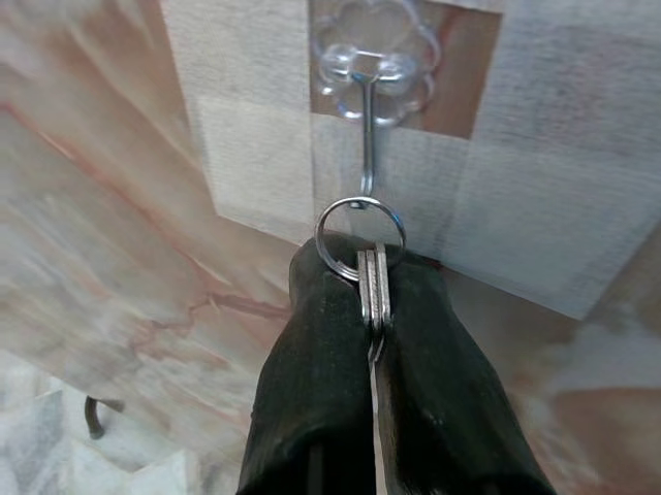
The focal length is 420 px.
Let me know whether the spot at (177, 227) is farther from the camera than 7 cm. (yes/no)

yes

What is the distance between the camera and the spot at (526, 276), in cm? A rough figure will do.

9

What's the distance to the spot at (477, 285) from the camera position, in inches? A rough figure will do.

4

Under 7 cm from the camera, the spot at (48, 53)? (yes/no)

no

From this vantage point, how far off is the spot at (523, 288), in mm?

94

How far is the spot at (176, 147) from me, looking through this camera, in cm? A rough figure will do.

11

